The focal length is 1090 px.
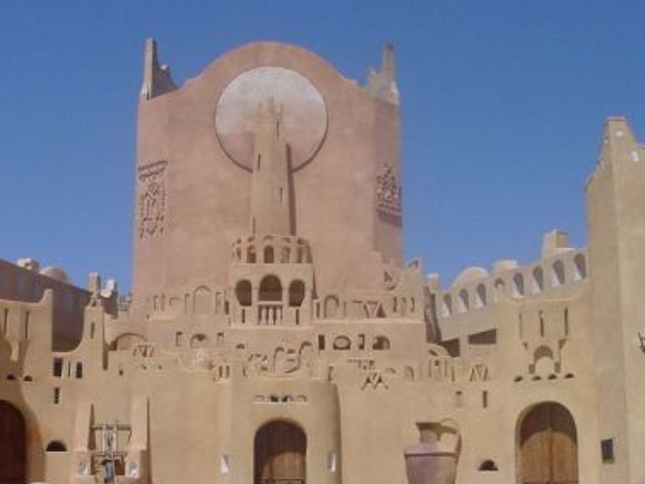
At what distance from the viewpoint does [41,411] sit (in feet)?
92.9

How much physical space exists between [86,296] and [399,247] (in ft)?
36.3

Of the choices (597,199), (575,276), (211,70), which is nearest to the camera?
(597,199)

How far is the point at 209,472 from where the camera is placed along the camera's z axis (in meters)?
28.3

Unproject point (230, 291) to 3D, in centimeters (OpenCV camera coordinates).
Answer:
(-278, 149, 3274)

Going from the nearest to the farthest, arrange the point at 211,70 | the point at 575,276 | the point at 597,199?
the point at 597,199, the point at 575,276, the point at 211,70

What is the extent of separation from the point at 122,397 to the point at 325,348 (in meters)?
6.18

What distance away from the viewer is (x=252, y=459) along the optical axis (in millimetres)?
27651

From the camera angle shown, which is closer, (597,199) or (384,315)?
(597,199)

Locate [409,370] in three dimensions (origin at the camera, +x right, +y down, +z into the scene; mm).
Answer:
(2357, 3471, 29567)

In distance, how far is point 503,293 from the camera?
3540 cm

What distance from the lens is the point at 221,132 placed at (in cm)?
3702

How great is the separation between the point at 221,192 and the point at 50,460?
467 inches

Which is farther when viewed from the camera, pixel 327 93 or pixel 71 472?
pixel 327 93

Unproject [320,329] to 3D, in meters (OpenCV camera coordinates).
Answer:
(-0.05, 2.56, 31.98)

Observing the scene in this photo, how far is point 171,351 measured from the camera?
102 feet

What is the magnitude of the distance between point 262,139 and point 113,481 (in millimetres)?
15046

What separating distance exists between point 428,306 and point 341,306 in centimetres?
565

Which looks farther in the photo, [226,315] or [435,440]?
[226,315]

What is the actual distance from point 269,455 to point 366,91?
595 inches

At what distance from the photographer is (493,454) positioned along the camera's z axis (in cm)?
2844

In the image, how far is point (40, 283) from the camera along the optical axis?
35119mm

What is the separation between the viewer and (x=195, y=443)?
93.6 ft
